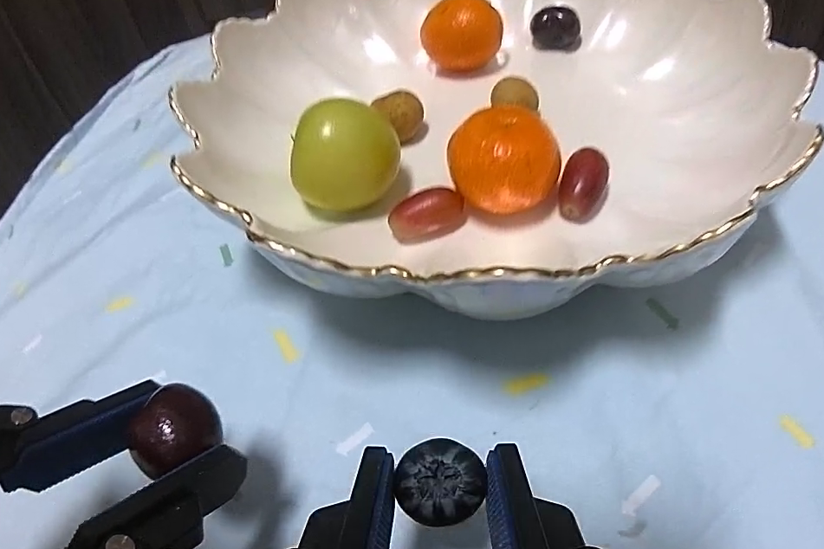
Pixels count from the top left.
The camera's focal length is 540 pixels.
Prompt: Would a 2 inches slot accommodate the dark purple round grape near column 437, row 481 widthwise? Yes or no?
Response: Yes

Prompt: Is the mandarin near column 505, row 153 more than 0.8 inches wide, edge to edge? Yes or no?
Response: Yes

